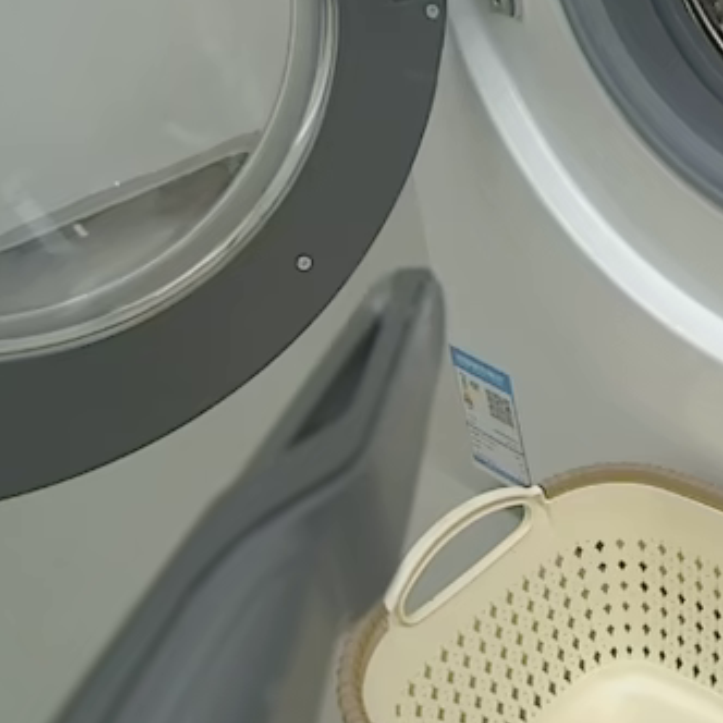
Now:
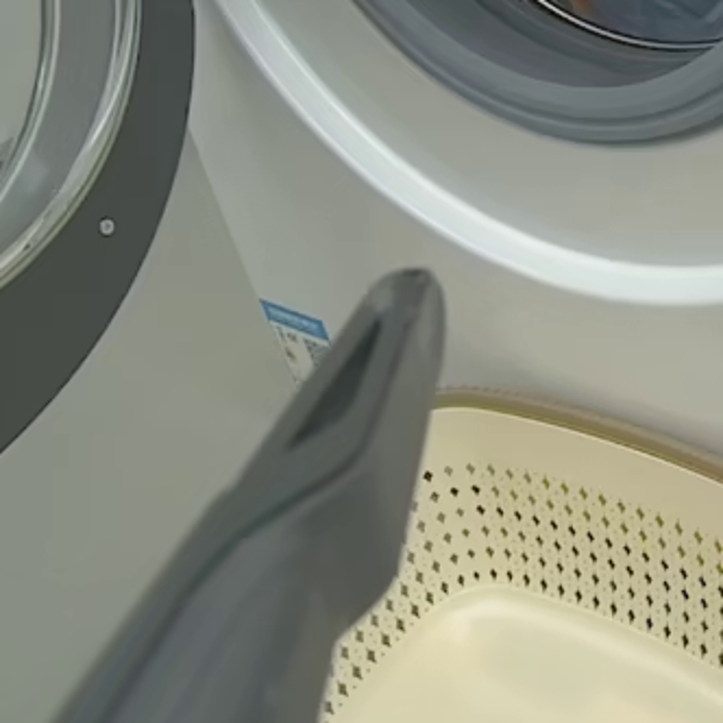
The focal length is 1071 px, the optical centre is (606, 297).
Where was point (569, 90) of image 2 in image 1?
out of view
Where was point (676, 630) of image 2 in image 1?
out of view
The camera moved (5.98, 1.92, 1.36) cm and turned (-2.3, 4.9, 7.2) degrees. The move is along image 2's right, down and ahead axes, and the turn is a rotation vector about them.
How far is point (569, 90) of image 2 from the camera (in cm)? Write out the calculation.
In image 1: out of view, so can't triangulate
Depth ≈ 47.4 cm
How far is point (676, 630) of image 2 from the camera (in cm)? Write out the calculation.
In image 1: out of view, so can't triangulate
Depth ≈ 54.3 cm
